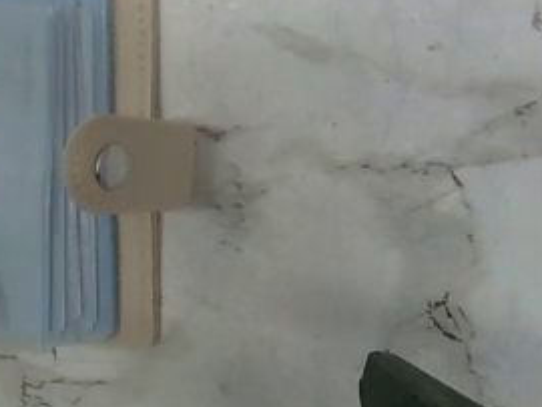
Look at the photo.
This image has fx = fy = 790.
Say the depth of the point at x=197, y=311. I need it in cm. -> 21.4 cm
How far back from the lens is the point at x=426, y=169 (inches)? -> 7.8 in
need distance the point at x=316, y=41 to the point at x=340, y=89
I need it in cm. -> 1.3 cm
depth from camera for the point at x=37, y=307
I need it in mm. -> 210 mm
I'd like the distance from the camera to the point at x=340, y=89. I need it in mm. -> 199 mm
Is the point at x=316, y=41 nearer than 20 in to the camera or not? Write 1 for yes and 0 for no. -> 1
